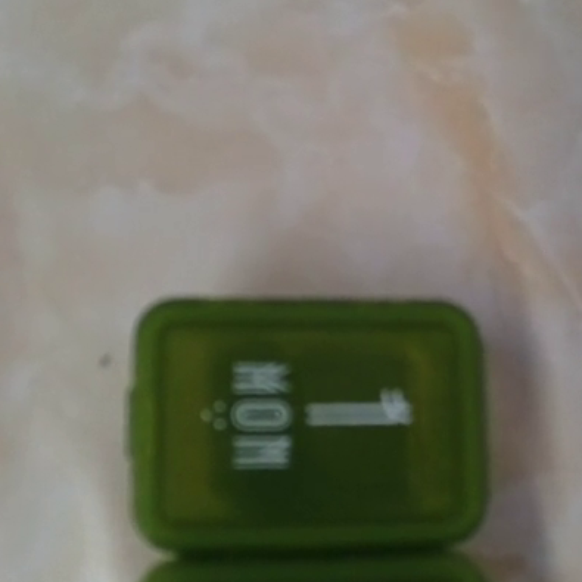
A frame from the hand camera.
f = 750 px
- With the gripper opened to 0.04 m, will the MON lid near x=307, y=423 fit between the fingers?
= Yes
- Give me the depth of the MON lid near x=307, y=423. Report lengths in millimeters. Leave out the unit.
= 83
